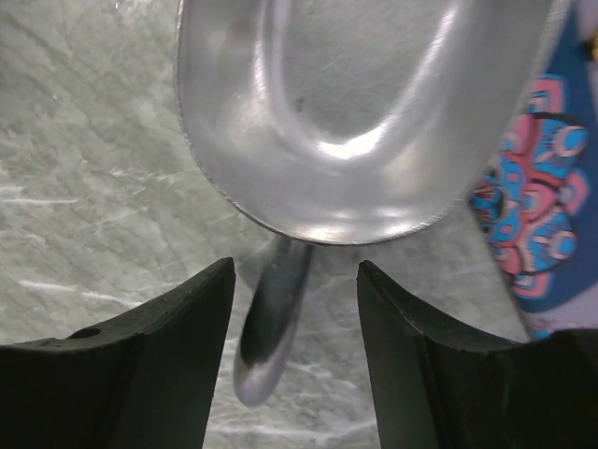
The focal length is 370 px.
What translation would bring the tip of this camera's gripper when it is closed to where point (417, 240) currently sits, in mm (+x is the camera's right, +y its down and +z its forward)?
(50, -11, 0)

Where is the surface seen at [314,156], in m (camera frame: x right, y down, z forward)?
(0.003, -0.023, 0.129)

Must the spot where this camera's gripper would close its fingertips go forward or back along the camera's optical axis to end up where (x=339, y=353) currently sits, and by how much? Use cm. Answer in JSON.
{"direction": "forward", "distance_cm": 3.0}

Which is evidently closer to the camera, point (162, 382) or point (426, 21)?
point (162, 382)

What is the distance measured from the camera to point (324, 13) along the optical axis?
0.375 ft

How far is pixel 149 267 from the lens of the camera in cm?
16.1

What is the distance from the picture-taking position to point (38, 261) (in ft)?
0.534

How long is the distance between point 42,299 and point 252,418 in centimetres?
12.4

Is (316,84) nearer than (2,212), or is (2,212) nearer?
(316,84)

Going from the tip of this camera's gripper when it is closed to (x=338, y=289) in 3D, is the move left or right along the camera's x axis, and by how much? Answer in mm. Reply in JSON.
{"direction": "right", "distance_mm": 20}

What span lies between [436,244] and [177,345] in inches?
4.17

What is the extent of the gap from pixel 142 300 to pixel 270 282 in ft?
0.269

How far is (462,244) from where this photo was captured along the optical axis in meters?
0.149

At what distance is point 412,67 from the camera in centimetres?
11.8

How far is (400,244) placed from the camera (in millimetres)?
150

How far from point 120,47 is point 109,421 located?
114 millimetres

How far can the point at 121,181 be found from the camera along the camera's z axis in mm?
144

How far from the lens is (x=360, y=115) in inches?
5.04

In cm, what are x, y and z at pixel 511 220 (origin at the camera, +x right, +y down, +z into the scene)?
(7.4, -0.1, 13.2)

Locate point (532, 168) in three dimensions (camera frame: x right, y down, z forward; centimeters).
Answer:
(7.8, -1.9, 12.6)

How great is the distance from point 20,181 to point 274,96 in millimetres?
109

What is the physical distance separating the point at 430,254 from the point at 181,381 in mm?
106

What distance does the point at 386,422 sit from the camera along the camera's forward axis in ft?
0.317

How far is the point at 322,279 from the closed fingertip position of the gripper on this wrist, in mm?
17

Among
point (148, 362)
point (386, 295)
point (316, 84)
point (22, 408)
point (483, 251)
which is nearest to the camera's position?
point (22, 408)

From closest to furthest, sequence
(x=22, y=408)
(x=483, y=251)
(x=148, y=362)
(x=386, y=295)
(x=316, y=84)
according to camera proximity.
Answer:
(x=22, y=408) → (x=148, y=362) → (x=386, y=295) → (x=316, y=84) → (x=483, y=251)

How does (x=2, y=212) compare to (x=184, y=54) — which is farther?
(x=2, y=212)
